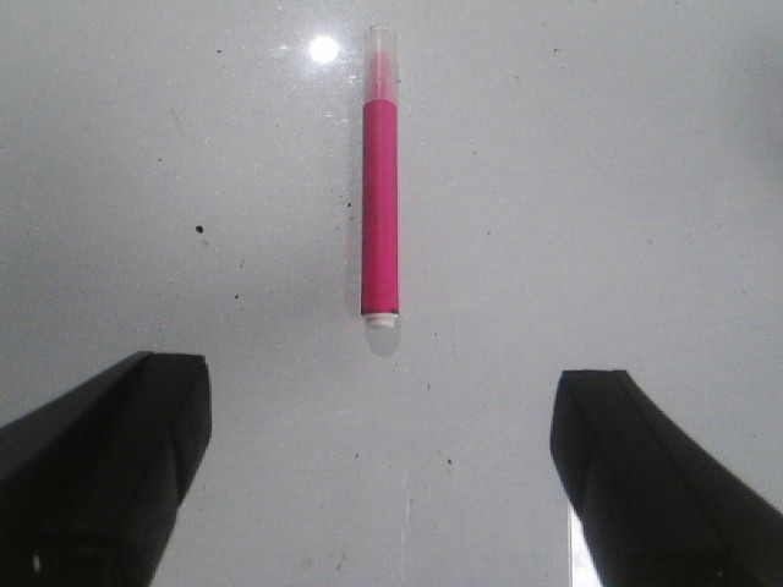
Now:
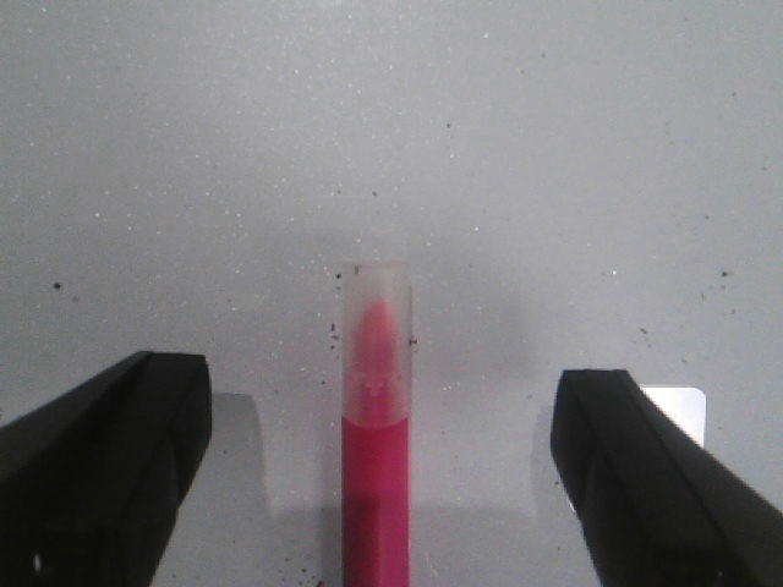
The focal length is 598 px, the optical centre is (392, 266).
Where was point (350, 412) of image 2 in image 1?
[366, 105]
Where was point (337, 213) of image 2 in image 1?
[358, 22]
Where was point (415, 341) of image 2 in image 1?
[399, 84]
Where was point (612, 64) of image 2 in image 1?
out of view
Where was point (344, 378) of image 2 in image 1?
[362, 96]
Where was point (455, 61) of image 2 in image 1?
out of view
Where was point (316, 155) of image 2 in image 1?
out of view
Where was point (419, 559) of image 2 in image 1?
[403, 196]
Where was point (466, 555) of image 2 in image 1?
[429, 194]
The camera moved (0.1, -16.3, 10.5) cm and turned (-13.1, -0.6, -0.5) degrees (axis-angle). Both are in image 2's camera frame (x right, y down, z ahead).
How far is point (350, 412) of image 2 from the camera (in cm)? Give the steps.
Same point in image 1: (366, 105)
Lens distortion: small
Without the rotation = (366, 105) rotated by (13.1, 0.6, 0.5) degrees = (372, -54)
Disparity in y = -54 − 412 = -466 px
Pixels from centre = -54 − 266 = -320 px
Depth = (focal length × move down − pixels from centre × move ahead) ÷ disparity = (598 × (-16.3) − (-320) × 10.5) ÷ (-466) = (-9747.4 − (-3360)) ÷ (-466) = -6387.4 ÷ (-466) = 13.7 cm
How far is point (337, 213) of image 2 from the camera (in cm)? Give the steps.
Same point in image 1: (358, 22)
Lens distortion: small
Without the rotation = (358, 22) rotated by (13.1, 0.6, 0.5) degrees = (363, -157)
Disparity in y = -157 − 213 = -370 px
Pixels from centre = -157 − 266 = -423 px
Depth = (focal length × move down − pixels from centre × move ahead) ÷ disparity = (598 × (-16.3) − (-423) × 10.5) ÷ (-370) = (-9747.4 − (-4441.5)) ÷ (-370) = -5305.9 ÷ (-370) = 14.3 cm
